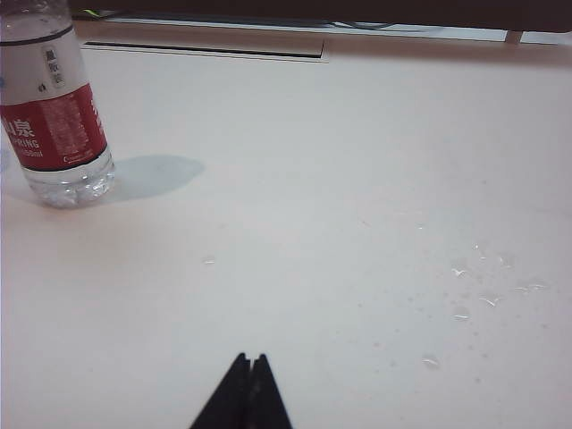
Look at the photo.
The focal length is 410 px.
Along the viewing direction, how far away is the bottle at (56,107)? 0.276m
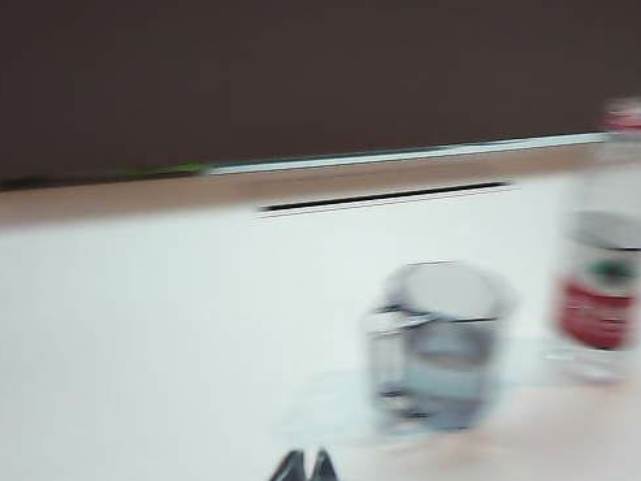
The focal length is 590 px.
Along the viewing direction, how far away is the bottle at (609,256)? 0.429m
